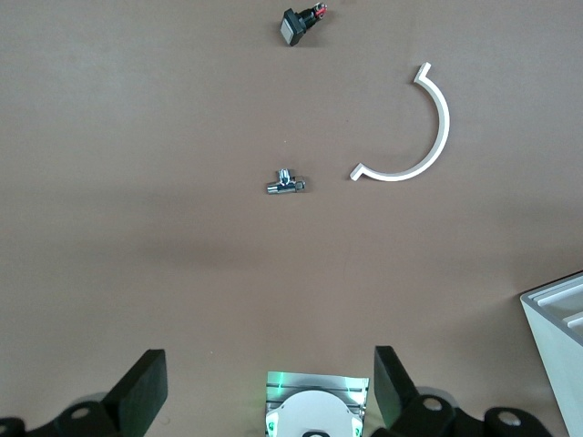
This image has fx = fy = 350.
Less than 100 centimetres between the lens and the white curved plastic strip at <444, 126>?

Yep.

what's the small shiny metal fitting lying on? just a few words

a smooth brownish surface

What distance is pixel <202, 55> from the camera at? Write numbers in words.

Fifty-two centimetres.

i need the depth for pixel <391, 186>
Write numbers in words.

Fifty-six centimetres.

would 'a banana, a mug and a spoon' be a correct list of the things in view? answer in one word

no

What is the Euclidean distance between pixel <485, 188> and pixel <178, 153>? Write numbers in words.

Forty-nine centimetres.

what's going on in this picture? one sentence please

a gripper with dark fingers is over a brownish surface with a curved white piece, a small metal fitting and a small black part with a bit of red on it, and there's part of a pale container at the right edge.

